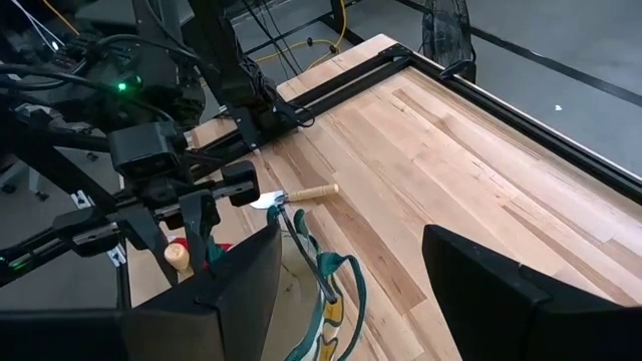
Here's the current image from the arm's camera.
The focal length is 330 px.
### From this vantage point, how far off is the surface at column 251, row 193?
Around 362 mm.

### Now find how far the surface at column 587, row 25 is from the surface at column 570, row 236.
Around 2493 mm.

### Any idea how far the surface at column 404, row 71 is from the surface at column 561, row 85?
Around 1645 mm.

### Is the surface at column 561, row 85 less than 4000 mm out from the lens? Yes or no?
Yes.

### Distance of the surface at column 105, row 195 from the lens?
Around 624 mm.

